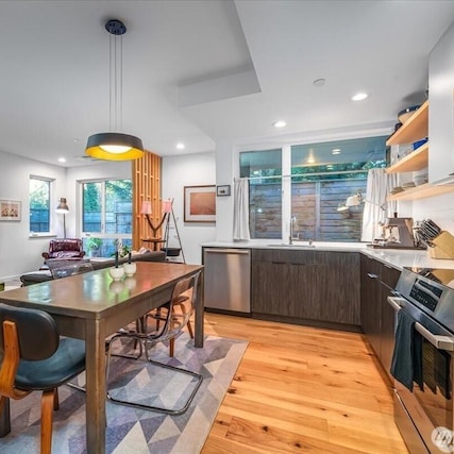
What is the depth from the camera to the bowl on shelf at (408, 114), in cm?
263.7
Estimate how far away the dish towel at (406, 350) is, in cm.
132.5
